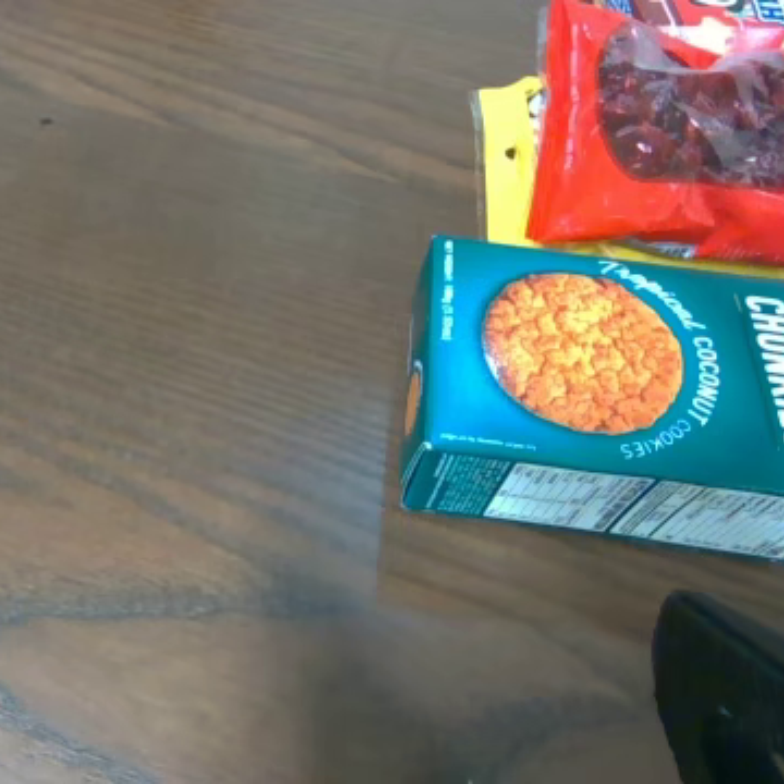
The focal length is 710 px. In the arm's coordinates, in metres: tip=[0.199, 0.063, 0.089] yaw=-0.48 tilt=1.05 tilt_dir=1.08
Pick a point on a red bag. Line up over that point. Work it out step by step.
Red bag: pixel (743, 120)
Going straight down, the gripper lands at: (291, 762)
Error right in the image ≈ 0.152 m
Error up in the image ≈ 0.191 m
Image right, in the arm's axes = (cos(yaw), sin(yaw)) = (cos(-0.48), sin(-0.48)) = (0.887, -0.462)
Image up, in the arm's axes = (-sin(yaw), cos(yaw)) = (0.462, 0.887)
Move = error right × image right + error up × image up = 0.152 × (0.887, -0.462) + 0.191 × (0.462, 0.887) = (0.223, 0.099) m
Target = tip + move = (0.199, 0.063) + (0.223, 0.099) = (0.422, 0.162) m
Length of the move = √(0.223² + 0.099²) = 0.244 m
Lined up to begin with (within 0.02 m)? 0.244 ≥ 0.02, so no
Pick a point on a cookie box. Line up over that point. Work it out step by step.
Cookie box: pixel (700, 414)
Going straight down, the gripper lands at: (291, 762)
Error right in the image ≈ 0.106 m
Error up in the image ≈ 0.078 m
Image right, in the arm's axes = (cos(yaw), sin(yaw)) = (cos(-0.48), sin(-0.48)) = (0.887, -0.462)
Image up, in the arm's axes = (-sin(yaw), cos(yaw)) = (0.462, 0.887)
Move = error right × image right + error up × image up = 0.106 × (0.887, -0.462) + 0.078 × (0.462, 0.887) = (0.130, 0.020) m
Target = tip + move = (0.199, 0.063) + (0.130, 0.020) = (0.329, 0.083) m
Length of the move = √(0.130² + 0.020²) = 0.132 m
Lined up to begin with (within 0.02 m)? 0.132 ≥ 0.02, so no
